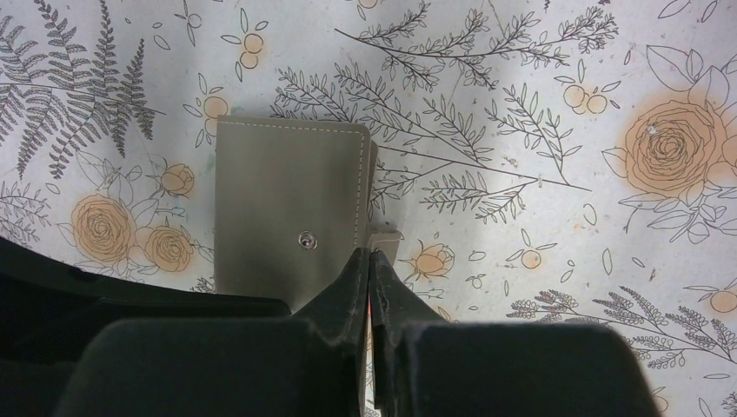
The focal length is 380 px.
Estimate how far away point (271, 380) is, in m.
0.030
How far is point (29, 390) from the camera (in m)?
0.089
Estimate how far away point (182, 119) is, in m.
0.190
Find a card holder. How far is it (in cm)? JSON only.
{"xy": [293, 167], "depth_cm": 16.0}
